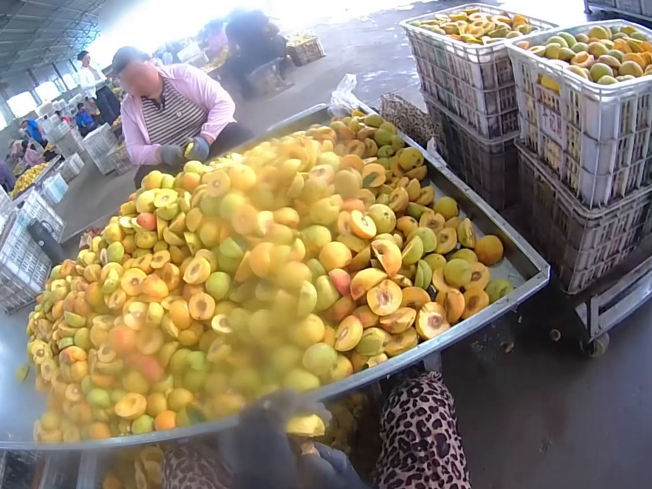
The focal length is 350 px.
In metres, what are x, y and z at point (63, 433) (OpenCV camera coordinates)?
(-0.608, 0.495, 0.577)

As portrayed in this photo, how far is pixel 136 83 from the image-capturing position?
127.3 cm

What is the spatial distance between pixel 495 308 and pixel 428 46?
0.874 metres

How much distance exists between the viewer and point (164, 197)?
2.789 feet

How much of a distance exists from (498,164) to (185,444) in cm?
105.7

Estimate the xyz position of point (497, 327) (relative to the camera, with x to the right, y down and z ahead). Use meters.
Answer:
(0.543, 0.267, 0.977)

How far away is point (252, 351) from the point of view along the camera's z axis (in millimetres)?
643

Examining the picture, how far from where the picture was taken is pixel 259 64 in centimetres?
343.5

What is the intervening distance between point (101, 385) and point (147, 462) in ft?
0.815

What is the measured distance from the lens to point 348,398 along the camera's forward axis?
30.37 inches

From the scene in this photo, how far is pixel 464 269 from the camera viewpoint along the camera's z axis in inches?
24.03

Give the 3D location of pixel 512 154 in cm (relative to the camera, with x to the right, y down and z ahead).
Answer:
(55.9, -24.4, 89.3)

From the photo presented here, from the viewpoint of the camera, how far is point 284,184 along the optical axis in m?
0.778

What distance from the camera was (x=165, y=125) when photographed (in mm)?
1399

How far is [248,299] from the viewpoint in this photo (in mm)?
705
